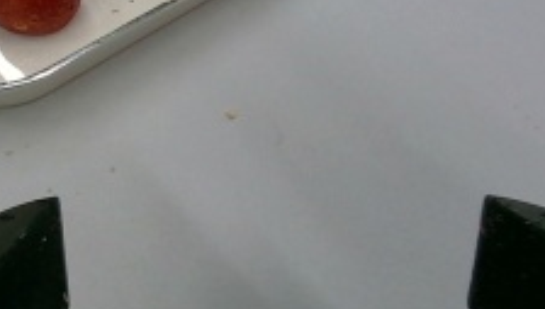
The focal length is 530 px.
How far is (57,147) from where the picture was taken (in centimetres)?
14.8

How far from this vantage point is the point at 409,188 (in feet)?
0.553

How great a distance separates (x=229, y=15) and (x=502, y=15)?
0.346 feet

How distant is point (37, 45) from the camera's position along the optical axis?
0.159 m

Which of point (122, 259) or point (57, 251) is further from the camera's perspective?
point (122, 259)

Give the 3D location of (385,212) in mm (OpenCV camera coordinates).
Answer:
(34, 18, 162)

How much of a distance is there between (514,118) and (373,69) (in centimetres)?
5.1

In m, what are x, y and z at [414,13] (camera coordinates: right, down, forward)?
(0.052, -0.052, 0.204)

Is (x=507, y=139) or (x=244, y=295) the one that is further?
(x=507, y=139)

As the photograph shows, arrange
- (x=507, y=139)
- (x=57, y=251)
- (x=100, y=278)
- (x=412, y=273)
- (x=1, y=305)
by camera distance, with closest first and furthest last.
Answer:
(x=1, y=305) → (x=57, y=251) → (x=100, y=278) → (x=412, y=273) → (x=507, y=139)

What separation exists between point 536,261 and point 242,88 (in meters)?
0.109

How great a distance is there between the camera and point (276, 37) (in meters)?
0.185

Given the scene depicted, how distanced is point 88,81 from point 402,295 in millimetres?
113

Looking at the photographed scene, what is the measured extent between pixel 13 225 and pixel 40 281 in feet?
0.033

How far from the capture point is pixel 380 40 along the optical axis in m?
0.194

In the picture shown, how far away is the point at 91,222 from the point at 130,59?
56 millimetres

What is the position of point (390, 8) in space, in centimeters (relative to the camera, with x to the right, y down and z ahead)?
(4.3, -5.3, 20.3)

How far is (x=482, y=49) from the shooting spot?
20.3 cm

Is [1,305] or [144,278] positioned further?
[144,278]

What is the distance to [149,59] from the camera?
169 mm

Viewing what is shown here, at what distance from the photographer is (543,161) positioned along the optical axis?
0.185 meters

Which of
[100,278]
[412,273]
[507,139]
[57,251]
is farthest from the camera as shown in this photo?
[507,139]

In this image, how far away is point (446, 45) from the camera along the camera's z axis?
20.0 centimetres
